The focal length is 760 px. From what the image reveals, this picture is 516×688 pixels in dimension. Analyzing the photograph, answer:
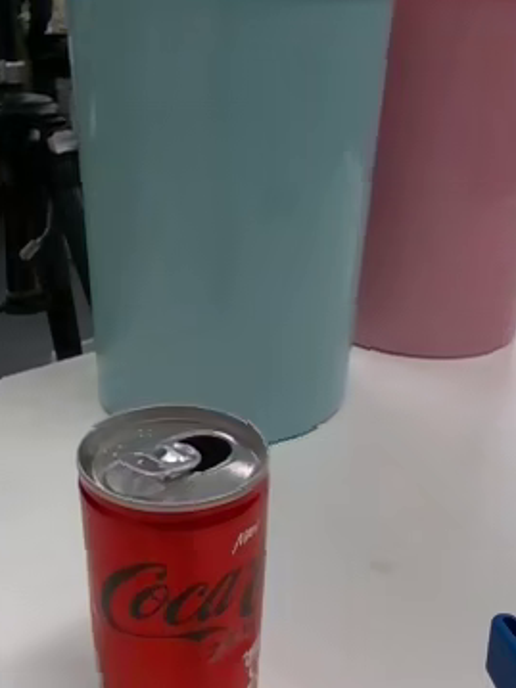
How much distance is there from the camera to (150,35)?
1.047 ft

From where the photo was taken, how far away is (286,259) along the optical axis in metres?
0.362

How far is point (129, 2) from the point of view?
0.318m

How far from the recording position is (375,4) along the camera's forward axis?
1.120 ft

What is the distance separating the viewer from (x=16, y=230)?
0.804m

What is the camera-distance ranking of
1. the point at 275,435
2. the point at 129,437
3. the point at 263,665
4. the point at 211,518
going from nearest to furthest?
1. the point at 211,518
2. the point at 129,437
3. the point at 263,665
4. the point at 275,435

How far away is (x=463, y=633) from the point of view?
276 millimetres

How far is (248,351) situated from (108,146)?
11.6cm

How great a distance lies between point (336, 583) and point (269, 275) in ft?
0.479

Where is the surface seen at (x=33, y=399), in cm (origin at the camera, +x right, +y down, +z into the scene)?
(-13.4, 3.3, 44.2)

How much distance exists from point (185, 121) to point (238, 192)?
37 millimetres

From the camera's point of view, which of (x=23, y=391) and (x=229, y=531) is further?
(x=23, y=391)

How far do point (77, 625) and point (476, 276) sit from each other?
0.338 m

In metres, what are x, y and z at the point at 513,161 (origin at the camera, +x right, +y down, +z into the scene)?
(0.150, -0.106, 0.469)

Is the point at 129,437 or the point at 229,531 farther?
the point at 129,437

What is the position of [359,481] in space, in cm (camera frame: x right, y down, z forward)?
(5.1, 7.0, 37.7)

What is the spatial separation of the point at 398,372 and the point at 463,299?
62 millimetres

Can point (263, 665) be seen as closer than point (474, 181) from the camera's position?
Yes

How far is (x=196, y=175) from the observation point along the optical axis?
338mm

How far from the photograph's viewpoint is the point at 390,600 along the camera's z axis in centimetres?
29.3

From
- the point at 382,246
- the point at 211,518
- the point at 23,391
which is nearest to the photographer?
the point at 211,518

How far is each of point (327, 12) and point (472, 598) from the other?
0.244 m

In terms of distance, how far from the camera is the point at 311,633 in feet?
0.900
